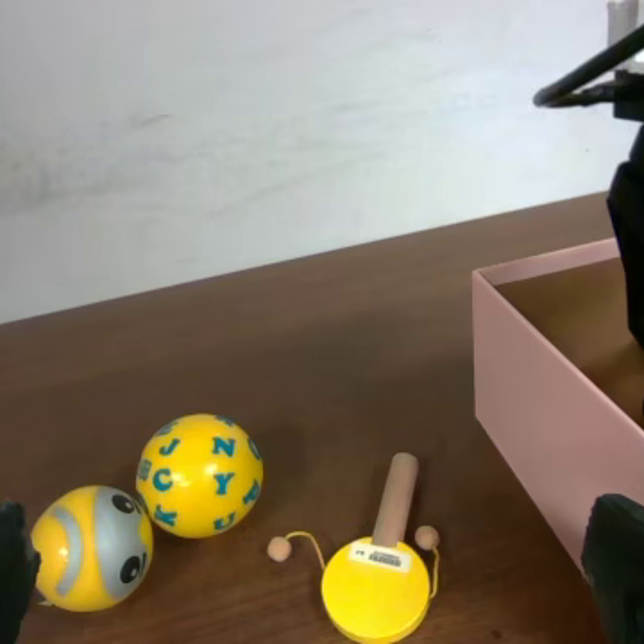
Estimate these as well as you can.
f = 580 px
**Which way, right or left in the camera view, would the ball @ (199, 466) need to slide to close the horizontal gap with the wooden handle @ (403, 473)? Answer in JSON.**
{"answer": "right"}

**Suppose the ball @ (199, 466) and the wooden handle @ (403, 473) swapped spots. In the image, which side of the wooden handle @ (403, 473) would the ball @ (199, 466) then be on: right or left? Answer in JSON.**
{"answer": "right"}

